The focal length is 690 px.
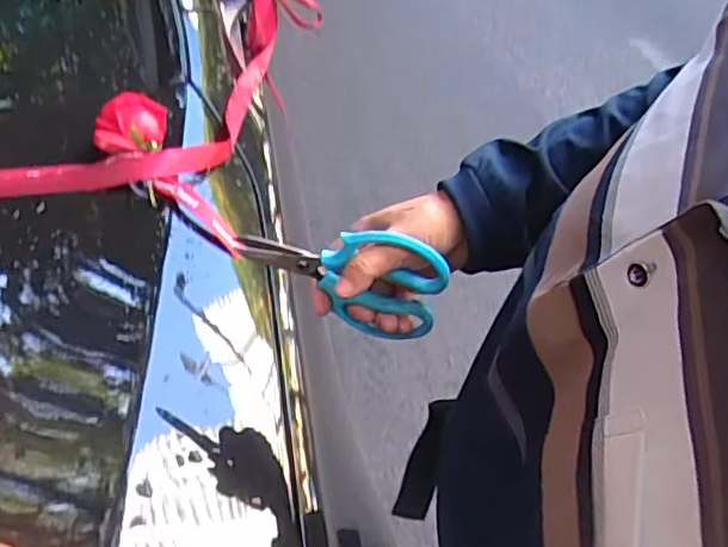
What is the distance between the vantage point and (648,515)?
24.7 cm

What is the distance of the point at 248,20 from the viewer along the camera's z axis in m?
1.096

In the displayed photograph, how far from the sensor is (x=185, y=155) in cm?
73.7

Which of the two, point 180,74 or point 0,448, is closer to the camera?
point 0,448

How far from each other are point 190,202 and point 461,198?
1.033 ft

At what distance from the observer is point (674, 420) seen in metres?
0.253

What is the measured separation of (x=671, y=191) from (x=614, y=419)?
0.099m

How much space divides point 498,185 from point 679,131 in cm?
20.5

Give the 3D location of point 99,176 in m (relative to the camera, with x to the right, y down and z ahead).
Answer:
(-0.268, -0.099, 0.697)

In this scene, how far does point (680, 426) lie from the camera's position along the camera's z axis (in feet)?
0.821

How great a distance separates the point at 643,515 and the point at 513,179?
30.1 centimetres

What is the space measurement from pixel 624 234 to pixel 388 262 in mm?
201

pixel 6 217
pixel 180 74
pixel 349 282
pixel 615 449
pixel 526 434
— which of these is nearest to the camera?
pixel 615 449

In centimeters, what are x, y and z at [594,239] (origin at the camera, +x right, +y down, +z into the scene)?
(11.1, -1.6, 32.9)

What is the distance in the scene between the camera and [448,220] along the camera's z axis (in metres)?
0.499

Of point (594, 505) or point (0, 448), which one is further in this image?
point (0, 448)

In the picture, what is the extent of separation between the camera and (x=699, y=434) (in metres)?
0.243

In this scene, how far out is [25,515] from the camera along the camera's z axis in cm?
51.0

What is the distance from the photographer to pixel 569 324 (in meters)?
0.320

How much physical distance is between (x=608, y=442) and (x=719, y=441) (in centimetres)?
4.9

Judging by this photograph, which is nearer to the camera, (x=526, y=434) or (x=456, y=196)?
(x=526, y=434)

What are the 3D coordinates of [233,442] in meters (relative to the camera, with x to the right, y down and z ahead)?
(-0.141, 0.182, 0.738)

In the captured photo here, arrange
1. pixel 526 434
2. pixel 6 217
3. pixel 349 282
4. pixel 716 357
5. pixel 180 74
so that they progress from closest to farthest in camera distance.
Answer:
pixel 716 357 < pixel 526 434 < pixel 349 282 < pixel 6 217 < pixel 180 74
